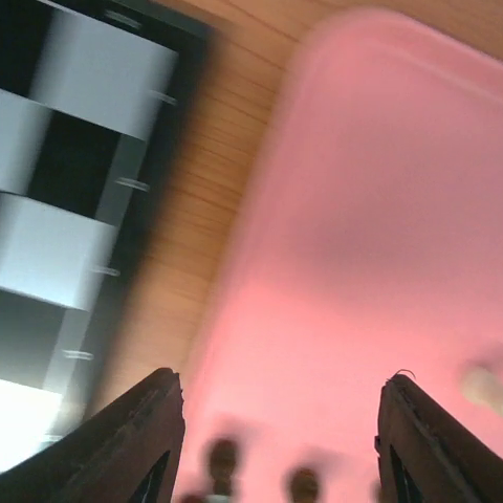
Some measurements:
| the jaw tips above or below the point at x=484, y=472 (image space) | Above. |
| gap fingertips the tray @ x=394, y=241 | 10 cm. |
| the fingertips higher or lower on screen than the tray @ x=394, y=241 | Lower. |
